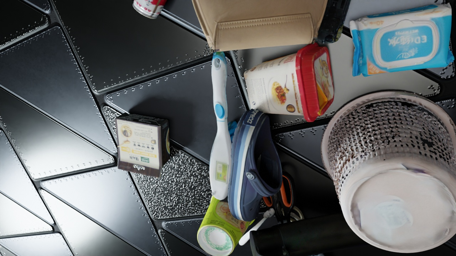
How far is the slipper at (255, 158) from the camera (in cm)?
60.4
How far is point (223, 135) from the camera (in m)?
0.595
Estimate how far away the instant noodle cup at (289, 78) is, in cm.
55.8
